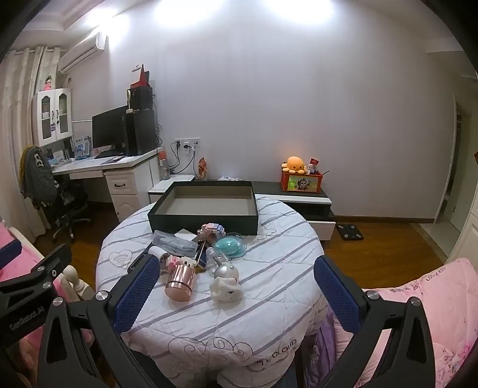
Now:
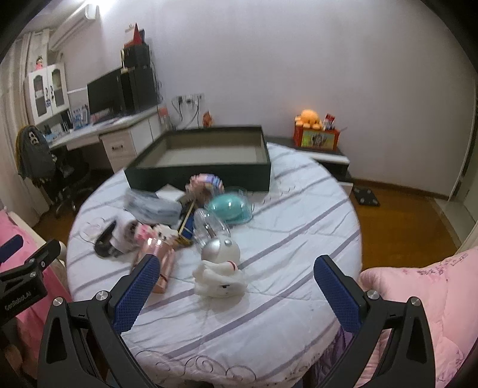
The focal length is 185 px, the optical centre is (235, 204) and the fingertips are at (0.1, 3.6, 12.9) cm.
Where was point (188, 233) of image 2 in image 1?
[202, 263]
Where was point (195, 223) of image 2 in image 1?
[207, 257]
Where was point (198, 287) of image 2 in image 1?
[214, 294]
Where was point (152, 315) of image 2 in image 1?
[181, 314]
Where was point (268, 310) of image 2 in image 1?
[258, 308]
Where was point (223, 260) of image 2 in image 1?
[229, 277]
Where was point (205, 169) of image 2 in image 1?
[210, 219]
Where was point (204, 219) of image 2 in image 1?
[213, 253]
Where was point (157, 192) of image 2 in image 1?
[176, 234]
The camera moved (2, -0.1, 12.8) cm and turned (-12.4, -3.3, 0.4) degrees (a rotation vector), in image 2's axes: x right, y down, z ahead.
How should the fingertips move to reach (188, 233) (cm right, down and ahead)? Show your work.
Same point in image 1: (202, 263)
Lens distortion: small
With the camera's turn undone = (202, 263) rotated by (12.4, 3.3, -0.4) degrees = (214, 221)
Disparity in x = 214 - 188 = 26 px
Pixels from centre = 214 - 235 = -21 px
Depth = (focal length * move right - pixels from centre * move ahead) / disparity = (185 * 2 - (-21) * 12.8) / 26 = (370 - (-268.8)) / 26 = 638.8 / 26 = 24.6 cm
Right of the camera ≈ -6.5 cm
Down from the camera ≈ 4.0 cm
From the fingertips = (right, down, depth) - fingertips = (-6.5, 4.0, 24.6) - (0.1, 3.6, 12.9) = (-6.6, 0.4, 11.7) cm
Between the fingers? no
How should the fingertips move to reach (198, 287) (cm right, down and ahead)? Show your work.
Same point in image 1: (214, 294)
Lens distortion: too large to triangulate
Depth by eye ≈ 17.1 cm
Right of the camera ≈ -3.7 cm
Down from the camera ≈ 8.4 cm
From the fingertips = (right, down, depth) - fingertips = (-3.7, 8.4, 17.1) - (0.1, 3.6, 12.9) = (-3.8, 4.8, 4.2) cm
Between the fingers? no
